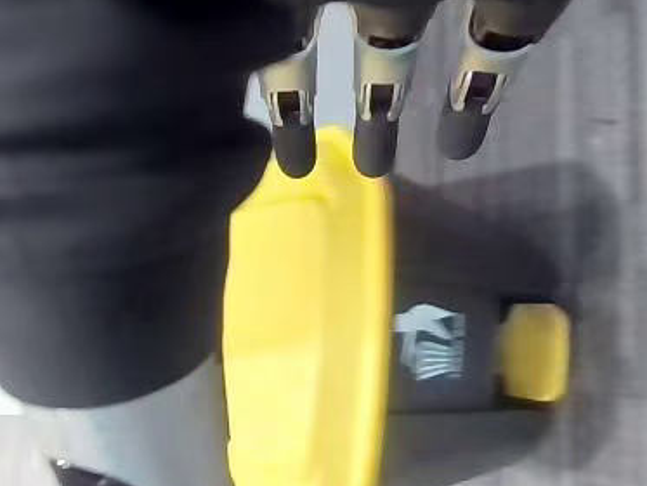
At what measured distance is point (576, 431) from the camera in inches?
24.44

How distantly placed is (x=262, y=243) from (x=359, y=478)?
0.20m

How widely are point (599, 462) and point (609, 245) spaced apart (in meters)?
0.25

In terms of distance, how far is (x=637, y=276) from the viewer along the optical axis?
0.61m

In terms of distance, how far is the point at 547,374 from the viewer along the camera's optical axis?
0.63 meters

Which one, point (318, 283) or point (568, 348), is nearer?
point (318, 283)

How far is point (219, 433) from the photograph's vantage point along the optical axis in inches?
2.72

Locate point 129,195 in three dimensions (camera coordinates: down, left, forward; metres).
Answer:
(-0.004, 0.018, 0.048)

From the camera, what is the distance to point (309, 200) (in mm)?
415

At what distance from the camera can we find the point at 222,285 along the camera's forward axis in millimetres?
65

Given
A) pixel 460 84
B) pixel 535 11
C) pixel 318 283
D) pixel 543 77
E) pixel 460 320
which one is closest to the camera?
pixel 535 11

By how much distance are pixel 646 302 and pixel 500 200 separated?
0.23 meters

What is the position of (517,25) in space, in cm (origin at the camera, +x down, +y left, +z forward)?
(-3.6, -3.2, 9.5)

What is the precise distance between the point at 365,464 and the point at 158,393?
0.33m

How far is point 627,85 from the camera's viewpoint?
66.2 centimetres

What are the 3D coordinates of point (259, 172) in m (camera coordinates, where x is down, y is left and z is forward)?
(-0.008, 0.008, 0.063)

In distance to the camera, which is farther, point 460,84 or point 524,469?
point 524,469

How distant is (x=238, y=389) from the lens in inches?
16.99

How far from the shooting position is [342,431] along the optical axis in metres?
0.36

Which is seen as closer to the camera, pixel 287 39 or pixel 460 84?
pixel 287 39

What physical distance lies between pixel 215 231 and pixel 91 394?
0.02m

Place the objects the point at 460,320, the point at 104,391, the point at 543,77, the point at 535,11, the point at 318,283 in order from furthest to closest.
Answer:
the point at 543,77
the point at 460,320
the point at 318,283
the point at 535,11
the point at 104,391

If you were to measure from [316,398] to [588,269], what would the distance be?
429 millimetres
